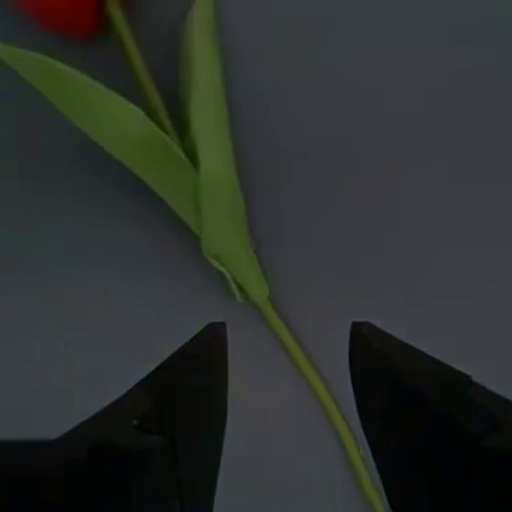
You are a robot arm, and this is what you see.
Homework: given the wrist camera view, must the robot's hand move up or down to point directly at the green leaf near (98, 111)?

It has to go up to point at the green leaf near (98, 111).

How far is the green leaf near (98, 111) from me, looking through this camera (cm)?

That's 12.4 centimetres.

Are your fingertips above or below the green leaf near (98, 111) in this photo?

The fingertips appear below the green leaf near (98, 111) in the photo.

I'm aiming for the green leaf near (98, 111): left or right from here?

Going by the photo, left.

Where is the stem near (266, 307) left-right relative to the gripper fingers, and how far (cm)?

Estimate: 0.4 centimetres to the left.

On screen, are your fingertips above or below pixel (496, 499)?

The fingertips appear above pixel (496, 499) in the frame.

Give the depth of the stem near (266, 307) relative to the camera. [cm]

The stem near (266, 307) sits about 16.5 centimetres away.

